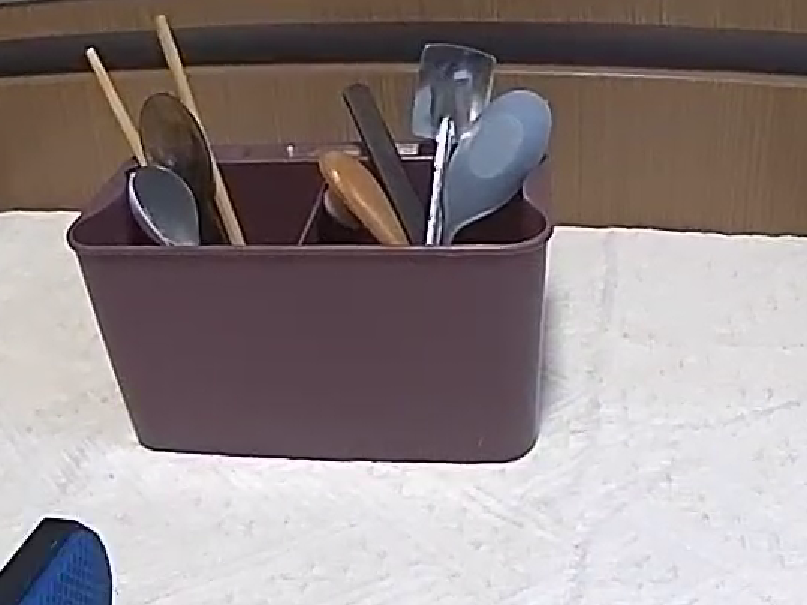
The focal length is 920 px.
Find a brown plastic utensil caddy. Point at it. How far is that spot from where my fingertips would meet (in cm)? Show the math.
Where the fingertips would meet: pixel (501, 509), depth: about 12.9 cm
Brown plastic utensil caddy: pixel (271, 345), depth: about 33.9 cm
Ahead = object depth - fingertip depth = 33.9 - 12.9 = 21.0 cm
Right of the fingertips: about -8.5 cm
Down from the fingertips: about -0.3 cm
Total distance = sqrt(ahead^2 + right^2 + down^2) = sqrt(21.0^2 + (-8.5)^2 + (-0.3)^2) = 22.7 cm
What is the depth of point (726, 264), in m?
0.50
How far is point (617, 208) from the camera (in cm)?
53.9
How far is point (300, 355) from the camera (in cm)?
34.0
